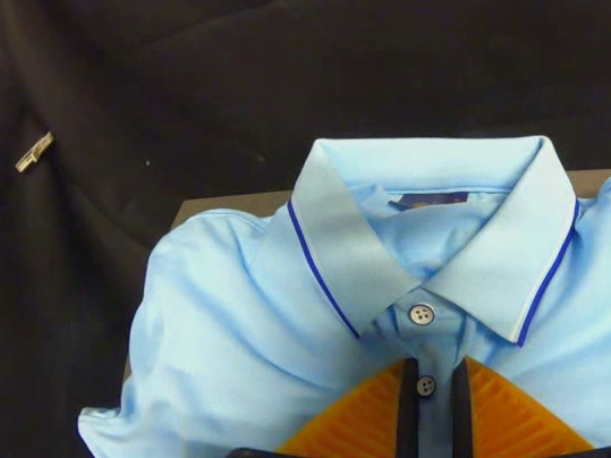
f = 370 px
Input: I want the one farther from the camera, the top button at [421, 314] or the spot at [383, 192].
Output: the spot at [383, 192]
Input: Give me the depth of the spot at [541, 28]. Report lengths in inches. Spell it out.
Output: seventeen inches
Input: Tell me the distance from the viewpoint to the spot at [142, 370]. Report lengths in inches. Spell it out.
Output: seven inches
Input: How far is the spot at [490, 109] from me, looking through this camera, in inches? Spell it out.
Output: twenty-three inches
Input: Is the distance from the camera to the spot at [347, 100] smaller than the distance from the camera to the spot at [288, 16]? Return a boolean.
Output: false
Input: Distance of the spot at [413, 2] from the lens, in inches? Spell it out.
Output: eighteen inches
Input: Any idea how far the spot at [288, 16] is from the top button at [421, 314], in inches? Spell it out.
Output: twenty-two inches
